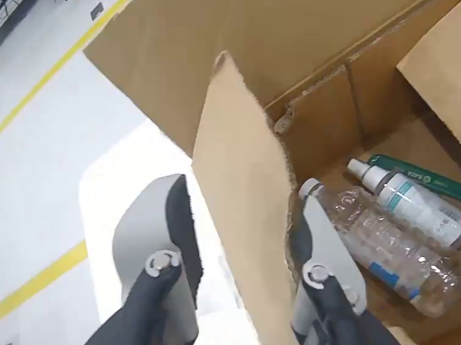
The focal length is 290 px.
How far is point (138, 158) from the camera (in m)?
0.54
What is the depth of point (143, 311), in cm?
7.6
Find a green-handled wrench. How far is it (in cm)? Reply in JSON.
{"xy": [439, 183], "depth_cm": 29.7}
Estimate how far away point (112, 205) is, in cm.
54.2
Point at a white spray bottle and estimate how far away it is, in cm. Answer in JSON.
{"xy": [413, 203], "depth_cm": 26.7}
